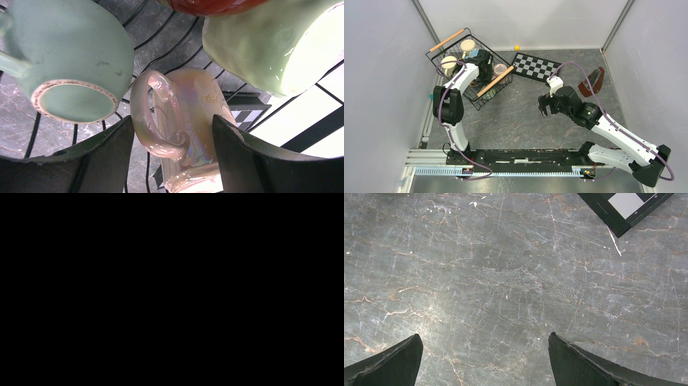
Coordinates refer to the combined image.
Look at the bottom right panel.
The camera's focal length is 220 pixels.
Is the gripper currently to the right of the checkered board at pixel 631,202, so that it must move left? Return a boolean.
False

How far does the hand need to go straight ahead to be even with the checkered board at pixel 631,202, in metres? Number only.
0.235

